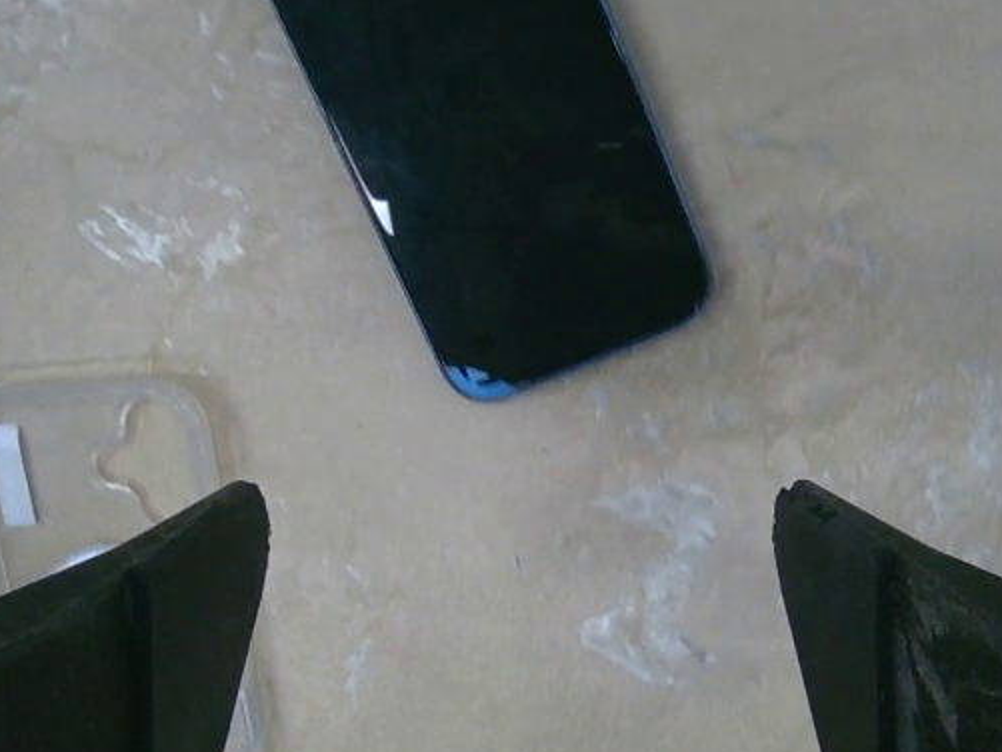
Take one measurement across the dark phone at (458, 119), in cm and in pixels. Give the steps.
Real span ≈ 7.0 cm
Endpoints: (348, 167), (621, 49)
Span in the image = √((621 − 348)² + (167 − 49)²) = 297 px
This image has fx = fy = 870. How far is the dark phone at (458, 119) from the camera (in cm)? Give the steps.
Distance from the camera = focal length × real span / span in the image = 870 × 7.0 / 297 = 20.5 cm
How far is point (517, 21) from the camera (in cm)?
19.8
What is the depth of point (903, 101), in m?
0.199
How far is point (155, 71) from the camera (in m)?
0.217
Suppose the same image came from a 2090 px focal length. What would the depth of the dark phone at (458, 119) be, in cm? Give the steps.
Distance from the camera = focal length × real span / span in the image = 2090 × 7.0 / 297 = 49.3 cm
